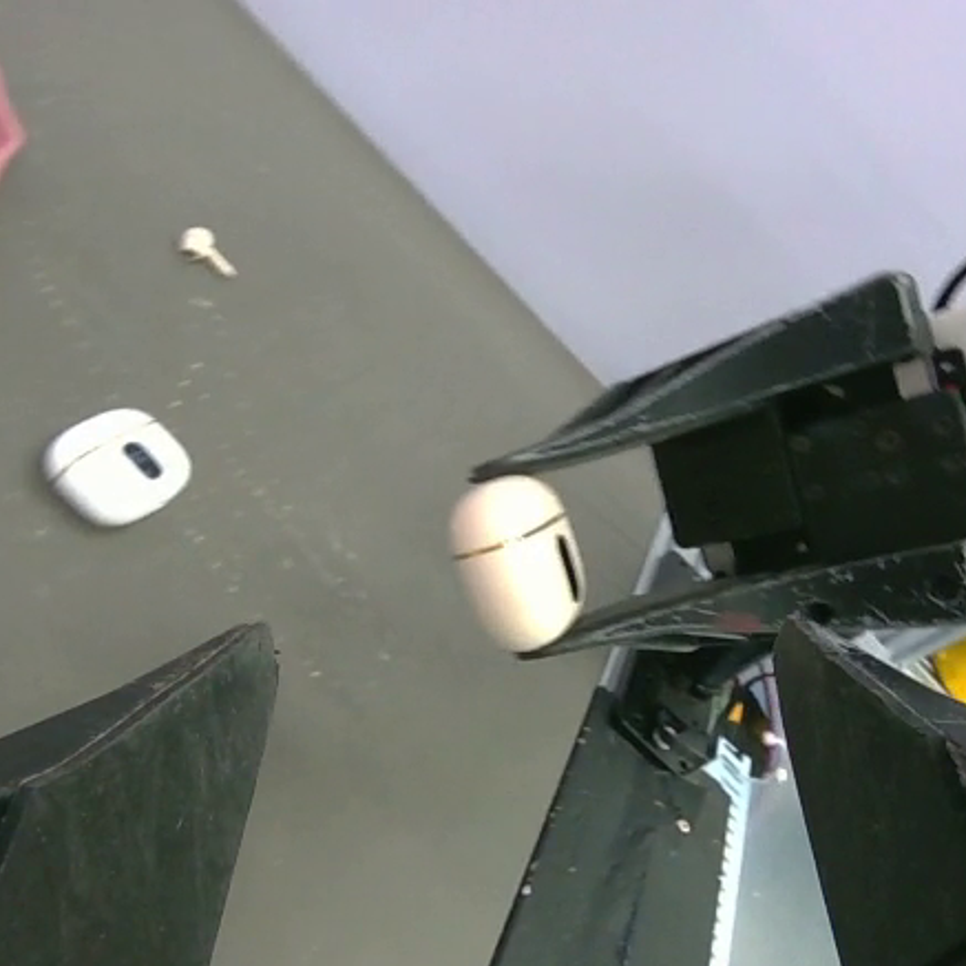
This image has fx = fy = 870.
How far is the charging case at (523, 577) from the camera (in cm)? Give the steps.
Real span ~ 4.3 cm
Opposite edges: (491, 480), (546, 644)
Span in the image = sqrt((546 - 491)**2 + (644 - 480)**2) = 173 px
Depth = focal length * real span / span in the image = 870 * 4.3 / 173 = 21.6 cm
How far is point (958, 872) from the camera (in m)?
0.085
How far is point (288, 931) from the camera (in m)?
0.309
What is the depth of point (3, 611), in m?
0.304
